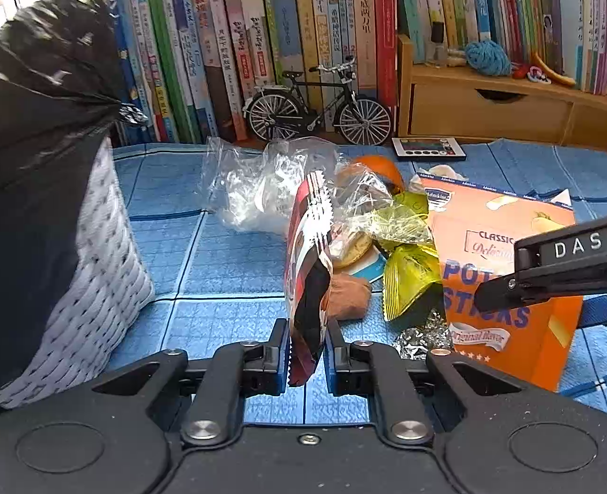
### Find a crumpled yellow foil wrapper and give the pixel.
(406, 270)

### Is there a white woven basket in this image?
Yes

